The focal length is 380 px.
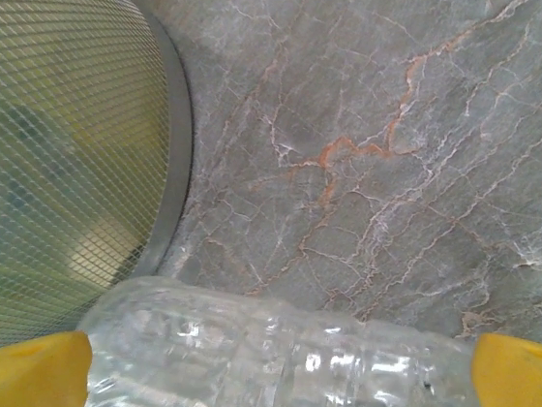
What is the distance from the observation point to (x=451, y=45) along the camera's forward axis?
0.140 metres

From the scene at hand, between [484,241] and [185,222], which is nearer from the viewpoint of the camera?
[484,241]

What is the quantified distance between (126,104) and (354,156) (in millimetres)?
96

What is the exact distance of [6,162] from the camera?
0.117 metres

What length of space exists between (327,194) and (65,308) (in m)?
0.127

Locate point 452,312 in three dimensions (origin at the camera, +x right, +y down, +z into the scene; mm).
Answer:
(65, 39, 132)

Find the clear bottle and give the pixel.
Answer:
(278,366)

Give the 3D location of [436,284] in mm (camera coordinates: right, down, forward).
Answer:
(61, 30, 136)

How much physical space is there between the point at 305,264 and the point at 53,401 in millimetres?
103

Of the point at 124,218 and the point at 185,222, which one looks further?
the point at 185,222

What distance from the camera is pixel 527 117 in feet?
0.413

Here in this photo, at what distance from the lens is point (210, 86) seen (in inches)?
7.62

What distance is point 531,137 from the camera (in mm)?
125

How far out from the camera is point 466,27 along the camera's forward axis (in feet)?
0.451

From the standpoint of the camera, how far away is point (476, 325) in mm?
128

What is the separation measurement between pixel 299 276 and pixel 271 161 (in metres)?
0.053

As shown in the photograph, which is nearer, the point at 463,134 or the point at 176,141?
the point at 463,134

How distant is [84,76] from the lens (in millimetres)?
140
